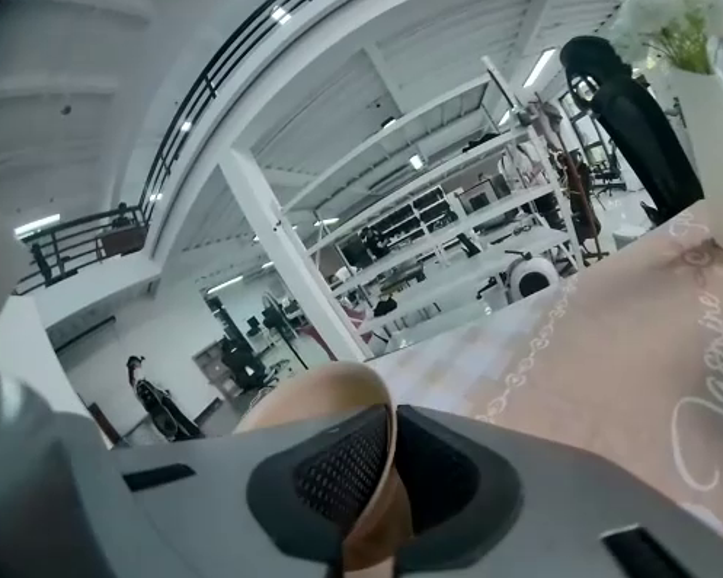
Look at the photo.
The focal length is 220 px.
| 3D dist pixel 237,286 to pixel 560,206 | 5.95 m |
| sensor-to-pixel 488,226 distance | 1.97 m |
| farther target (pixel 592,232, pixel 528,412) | pixel 592,232 |
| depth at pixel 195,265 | 4.14 m |
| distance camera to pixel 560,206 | 1.05 m |
